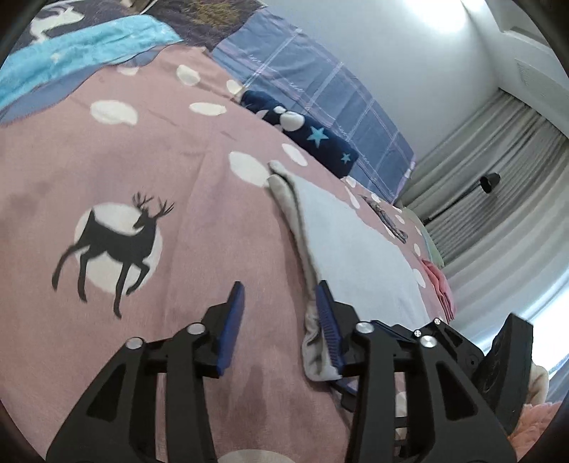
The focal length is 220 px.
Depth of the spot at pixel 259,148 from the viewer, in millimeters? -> Around 329 mm.
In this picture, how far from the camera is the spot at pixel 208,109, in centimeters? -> The depth is 32.6 cm.
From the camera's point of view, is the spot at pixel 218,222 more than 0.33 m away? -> No.
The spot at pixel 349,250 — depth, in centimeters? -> It's about 28.9 cm away.
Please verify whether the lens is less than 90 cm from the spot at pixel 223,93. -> Yes.
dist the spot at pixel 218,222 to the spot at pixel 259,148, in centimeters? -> About 19.5 cm.
